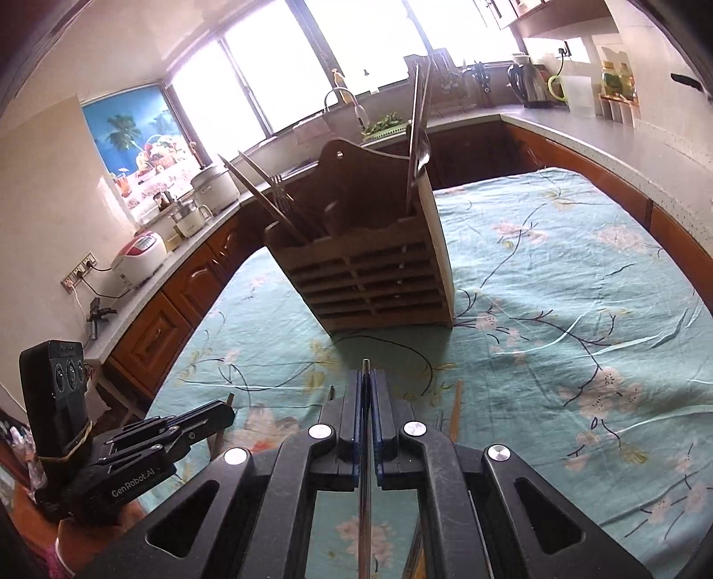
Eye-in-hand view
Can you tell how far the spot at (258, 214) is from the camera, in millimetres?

It's 1323 mm away.

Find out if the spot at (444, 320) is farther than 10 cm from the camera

yes

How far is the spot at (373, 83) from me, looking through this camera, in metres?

Close to 1.230 m.

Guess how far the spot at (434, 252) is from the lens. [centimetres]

Roughly 18.6 cm.

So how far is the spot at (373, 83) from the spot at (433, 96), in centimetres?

About 42.2 cm.

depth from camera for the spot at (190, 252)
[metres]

It's 0.997 m away.

